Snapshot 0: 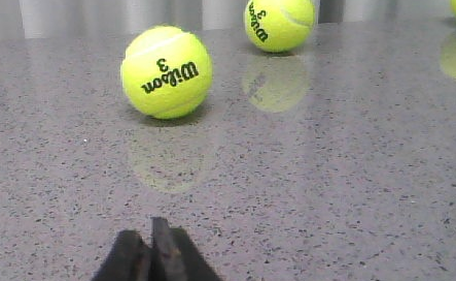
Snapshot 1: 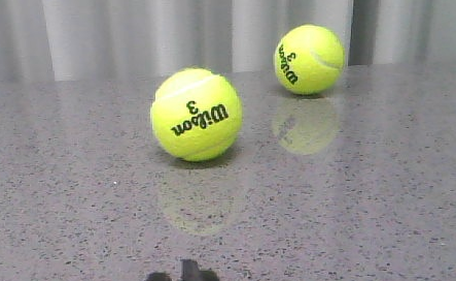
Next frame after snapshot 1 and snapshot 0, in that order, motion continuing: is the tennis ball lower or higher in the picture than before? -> higher
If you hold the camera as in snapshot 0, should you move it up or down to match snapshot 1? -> up
